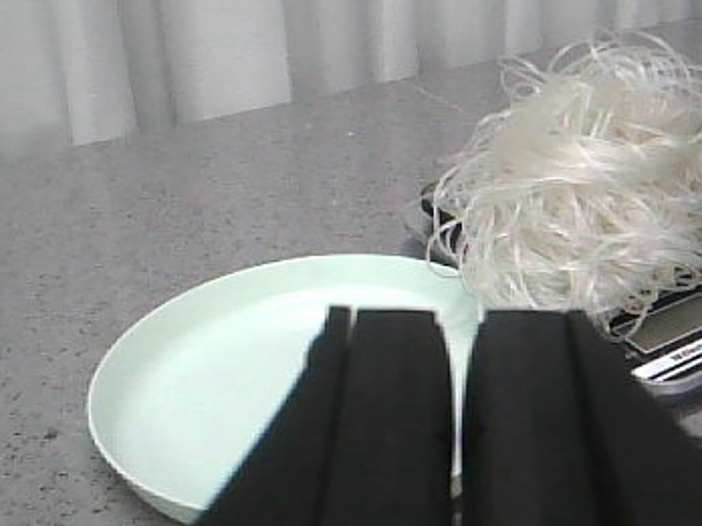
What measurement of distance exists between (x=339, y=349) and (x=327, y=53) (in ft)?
2.445

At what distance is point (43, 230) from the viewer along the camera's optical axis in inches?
23.92

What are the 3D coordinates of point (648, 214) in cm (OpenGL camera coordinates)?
(12.5, 2.0, -40.7)

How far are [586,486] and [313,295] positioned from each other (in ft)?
1.348

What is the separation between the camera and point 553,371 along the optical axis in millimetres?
104

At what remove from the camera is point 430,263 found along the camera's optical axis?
18.97 inches

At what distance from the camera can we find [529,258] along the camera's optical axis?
414 millimetres

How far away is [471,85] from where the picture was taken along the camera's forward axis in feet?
2.651

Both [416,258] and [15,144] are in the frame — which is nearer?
[416,258]

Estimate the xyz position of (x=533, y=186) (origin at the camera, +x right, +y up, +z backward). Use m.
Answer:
(0.078, 0.032, -0.417)

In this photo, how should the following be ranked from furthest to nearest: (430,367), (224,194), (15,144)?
(15,144), (224,194), (430,367)

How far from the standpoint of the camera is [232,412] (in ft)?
1.391

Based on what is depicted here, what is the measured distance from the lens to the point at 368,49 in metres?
0.837

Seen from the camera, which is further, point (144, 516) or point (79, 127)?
point (79, 127)

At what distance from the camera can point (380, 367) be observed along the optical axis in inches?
4.06

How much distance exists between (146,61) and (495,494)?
2.368ft

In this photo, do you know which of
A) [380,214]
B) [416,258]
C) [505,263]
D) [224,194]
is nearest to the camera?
[505,263]

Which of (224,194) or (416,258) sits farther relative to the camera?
(224,194)

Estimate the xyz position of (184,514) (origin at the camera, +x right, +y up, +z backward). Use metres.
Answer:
(-0.055, -0.084, -0.358)

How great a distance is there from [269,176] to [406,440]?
0.573 m

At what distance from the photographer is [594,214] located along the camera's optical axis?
1.342 ft

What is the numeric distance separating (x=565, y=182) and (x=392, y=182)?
0.234 m

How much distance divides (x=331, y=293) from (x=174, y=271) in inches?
3.89
